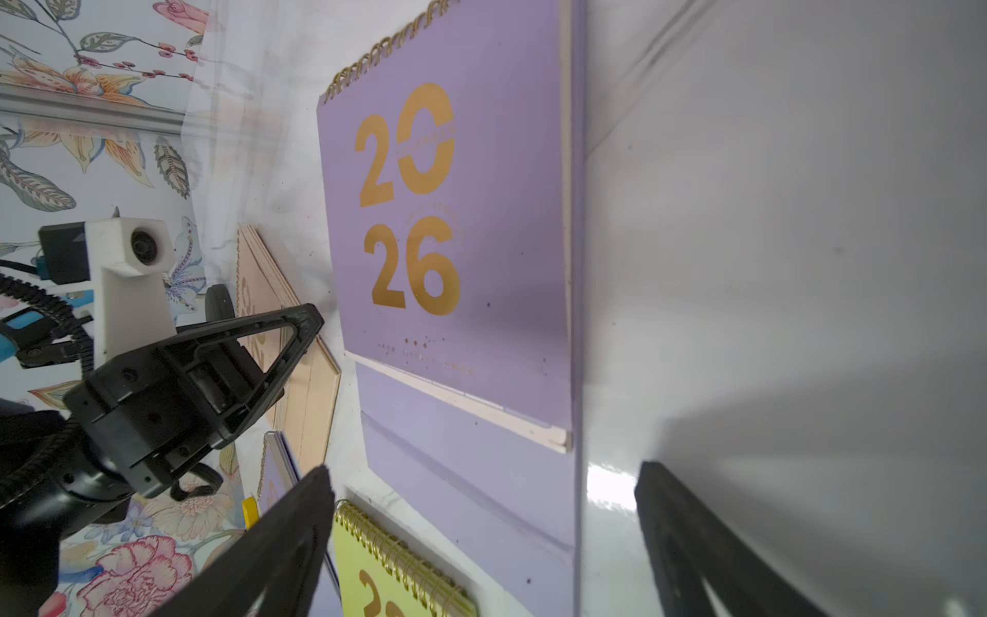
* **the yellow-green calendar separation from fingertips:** 6.2 in.
